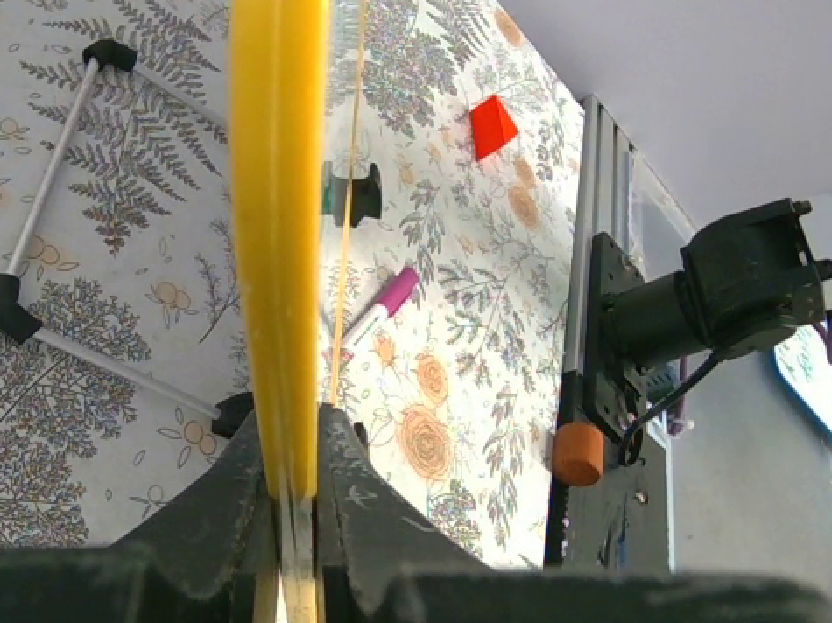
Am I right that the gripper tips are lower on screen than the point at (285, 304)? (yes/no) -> Yes.
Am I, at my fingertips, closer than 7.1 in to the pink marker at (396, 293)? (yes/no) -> No.
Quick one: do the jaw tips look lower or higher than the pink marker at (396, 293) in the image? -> Lower.
